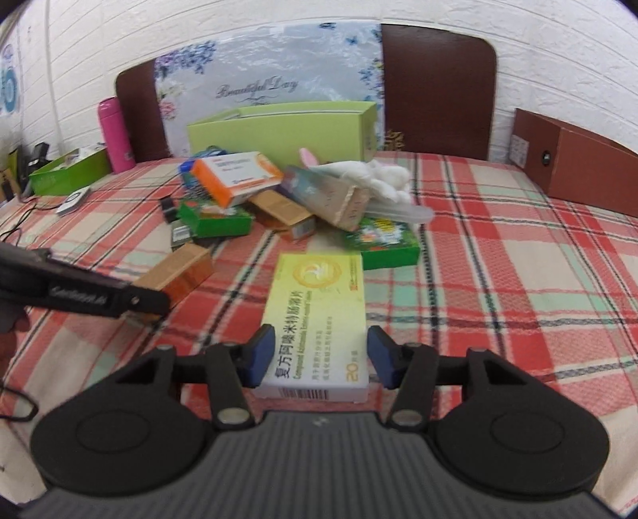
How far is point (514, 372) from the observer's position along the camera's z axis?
69 mm

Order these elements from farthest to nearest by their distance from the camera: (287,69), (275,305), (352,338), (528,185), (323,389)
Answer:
(287,69)
(528,185)
(275,305)
(352,338)
(323,389)

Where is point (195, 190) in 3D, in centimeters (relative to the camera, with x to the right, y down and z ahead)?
(-15.1, -8.3, 33.3)

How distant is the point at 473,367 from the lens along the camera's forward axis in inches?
2.98

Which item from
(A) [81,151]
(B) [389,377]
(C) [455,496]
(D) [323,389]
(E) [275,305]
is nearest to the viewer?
(C) [455,496]

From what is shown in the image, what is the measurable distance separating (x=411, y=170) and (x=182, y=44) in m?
0.552

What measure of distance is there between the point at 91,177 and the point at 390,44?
0.718 meters

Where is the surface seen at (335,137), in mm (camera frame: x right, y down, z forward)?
(21, -155, 357)

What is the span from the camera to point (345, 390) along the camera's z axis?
12.2 cm

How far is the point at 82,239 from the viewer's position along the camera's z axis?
330mm

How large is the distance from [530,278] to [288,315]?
22.4 centimetres

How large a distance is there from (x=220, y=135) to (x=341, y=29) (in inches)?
11.19

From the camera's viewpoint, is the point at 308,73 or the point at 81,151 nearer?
the point at 308,73

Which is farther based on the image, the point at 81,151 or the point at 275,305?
the point at 81,151

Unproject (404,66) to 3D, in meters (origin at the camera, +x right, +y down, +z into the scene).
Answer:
(0.148, -0.332, 0.422)

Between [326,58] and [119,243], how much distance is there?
446mm

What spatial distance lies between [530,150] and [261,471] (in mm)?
545

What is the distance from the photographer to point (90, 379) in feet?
0.512

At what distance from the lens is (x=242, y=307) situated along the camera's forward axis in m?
0.220

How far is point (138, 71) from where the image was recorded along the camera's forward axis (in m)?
0.499

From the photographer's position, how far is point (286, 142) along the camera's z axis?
14.93 inches

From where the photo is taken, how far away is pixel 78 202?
1.390 ft

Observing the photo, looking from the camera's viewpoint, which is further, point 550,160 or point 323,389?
point 550,160
